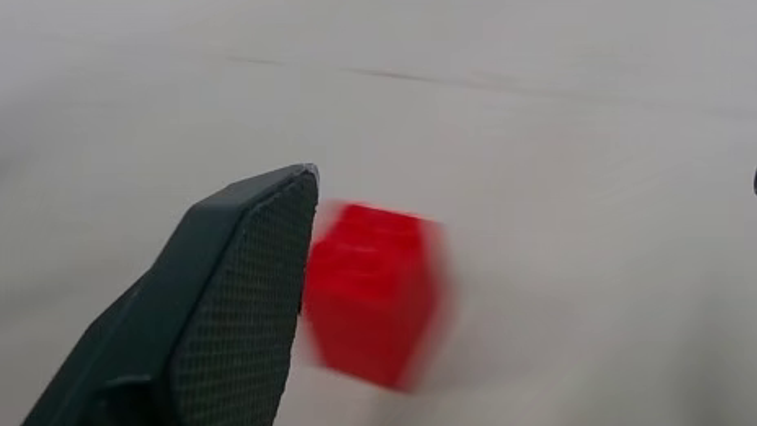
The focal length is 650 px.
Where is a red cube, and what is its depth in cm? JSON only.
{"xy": [372, 292], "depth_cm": 15.6}
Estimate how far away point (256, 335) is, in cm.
7.4
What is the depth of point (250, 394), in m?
0.072
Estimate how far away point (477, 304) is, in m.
0.186
